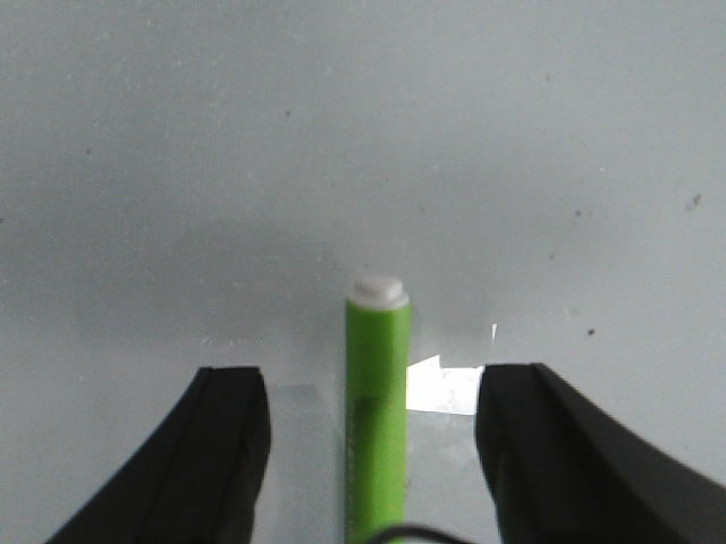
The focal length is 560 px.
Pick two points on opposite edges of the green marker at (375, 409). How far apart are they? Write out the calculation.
Real size ≈ 1.6 cm
Endpoints: (346, 409), (405, 409)
Size in the image = 405 - 346 = 59 px
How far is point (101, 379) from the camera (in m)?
0.15
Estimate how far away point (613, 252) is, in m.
0.15
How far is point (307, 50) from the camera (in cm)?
13.5
